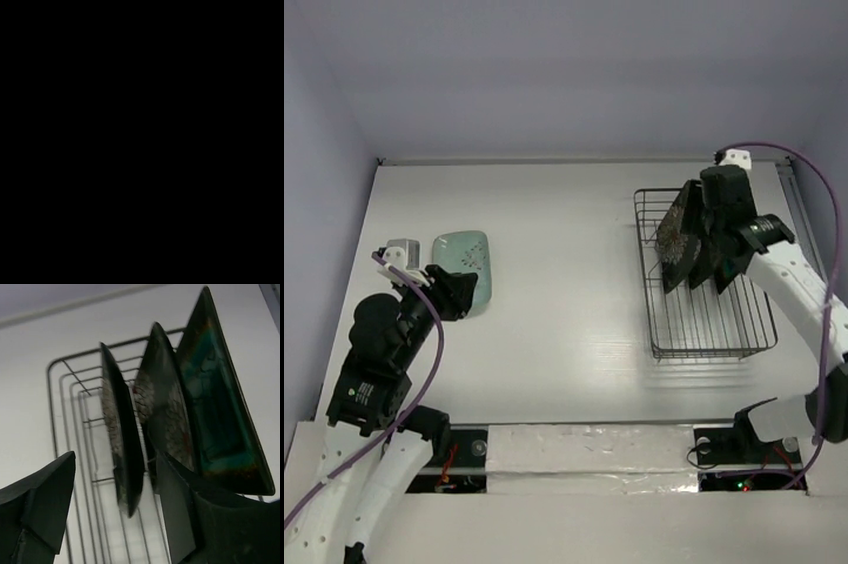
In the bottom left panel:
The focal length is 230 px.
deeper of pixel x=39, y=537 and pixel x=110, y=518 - pixel x=110, y=518
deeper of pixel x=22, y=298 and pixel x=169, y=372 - pixel x=22, y=298
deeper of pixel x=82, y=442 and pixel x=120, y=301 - pixel x=120, y=301
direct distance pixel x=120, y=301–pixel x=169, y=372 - 14.2 inches
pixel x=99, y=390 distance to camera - 18.0 inches
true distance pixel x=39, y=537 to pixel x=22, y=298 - 22.5 inches
